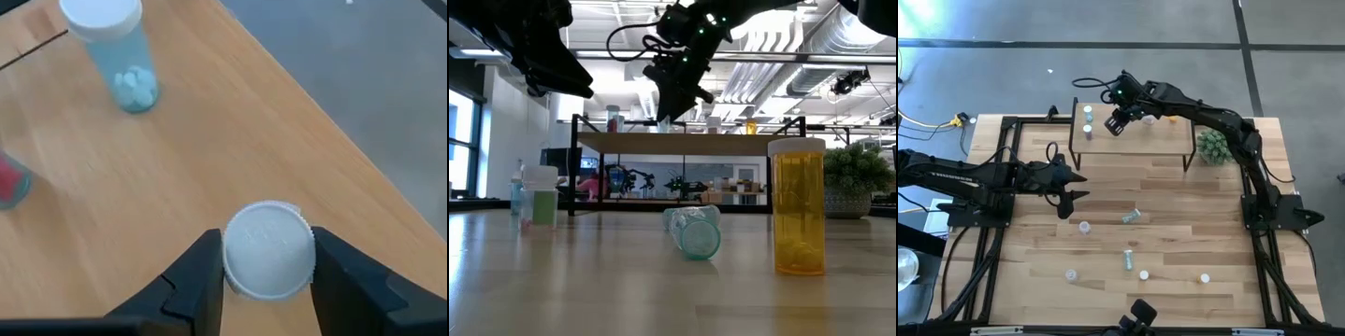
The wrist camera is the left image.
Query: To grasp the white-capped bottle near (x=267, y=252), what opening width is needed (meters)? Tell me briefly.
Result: roughly 0.024 meters
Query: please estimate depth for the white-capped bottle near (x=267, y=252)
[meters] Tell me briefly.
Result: Estimated at 0.088 meters.
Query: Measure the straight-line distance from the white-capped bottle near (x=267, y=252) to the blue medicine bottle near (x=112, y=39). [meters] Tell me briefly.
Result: Approximately 0.081 meters.
